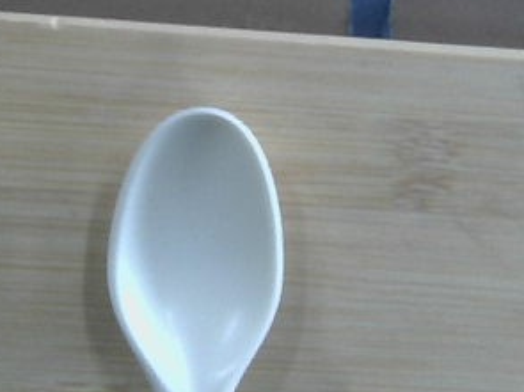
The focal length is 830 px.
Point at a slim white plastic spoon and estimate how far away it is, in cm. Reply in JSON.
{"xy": [196, 254], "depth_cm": 16.0}
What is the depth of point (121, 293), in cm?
15.8
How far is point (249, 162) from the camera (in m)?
0.160
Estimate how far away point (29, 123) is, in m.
0.165
